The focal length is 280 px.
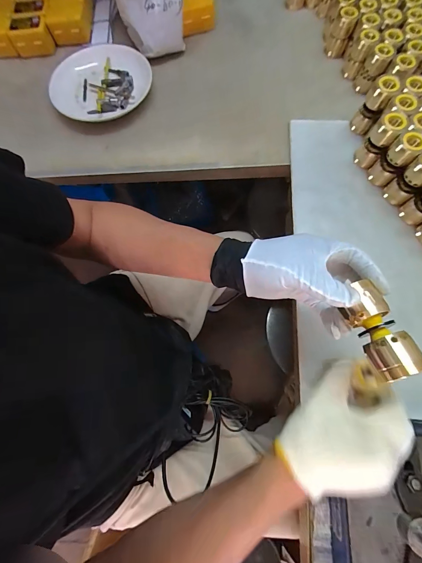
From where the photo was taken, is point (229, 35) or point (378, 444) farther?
point (229, 35)

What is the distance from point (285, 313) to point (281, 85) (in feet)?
2.637

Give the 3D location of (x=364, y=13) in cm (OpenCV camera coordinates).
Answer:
(29.2, -51.2, 50.5)

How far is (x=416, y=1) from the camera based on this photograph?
51.0cm

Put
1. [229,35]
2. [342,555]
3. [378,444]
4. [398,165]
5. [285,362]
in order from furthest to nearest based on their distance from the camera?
[285,362]
[229,35]
[398,165]
[342,555]
[378,444]

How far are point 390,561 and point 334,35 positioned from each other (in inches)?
32.80

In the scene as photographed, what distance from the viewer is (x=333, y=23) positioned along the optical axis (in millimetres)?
533

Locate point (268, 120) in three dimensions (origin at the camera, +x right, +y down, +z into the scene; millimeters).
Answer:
(114, -327, 541)

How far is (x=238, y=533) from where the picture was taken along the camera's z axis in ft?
0.981

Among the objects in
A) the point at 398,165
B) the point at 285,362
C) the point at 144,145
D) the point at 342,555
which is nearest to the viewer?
the point at 342,555

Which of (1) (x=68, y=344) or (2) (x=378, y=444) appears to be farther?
(1) (x=68, y=344)

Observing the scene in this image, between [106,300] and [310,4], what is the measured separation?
790 mm

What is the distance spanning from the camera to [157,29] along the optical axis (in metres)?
0.510

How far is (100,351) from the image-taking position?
42.9cm

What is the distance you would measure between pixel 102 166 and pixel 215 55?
372 mm

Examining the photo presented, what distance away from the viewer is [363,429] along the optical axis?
0.292 meters

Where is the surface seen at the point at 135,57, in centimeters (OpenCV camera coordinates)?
(-15.6, -45.8, 52.4)

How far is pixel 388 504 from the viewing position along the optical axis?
1.161 feet

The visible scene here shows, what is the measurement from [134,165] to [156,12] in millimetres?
289

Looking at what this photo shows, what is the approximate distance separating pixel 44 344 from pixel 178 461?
1.046 feet

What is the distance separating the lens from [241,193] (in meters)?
1.167

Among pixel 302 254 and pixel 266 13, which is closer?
pixel 302 254

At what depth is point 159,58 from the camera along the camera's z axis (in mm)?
551
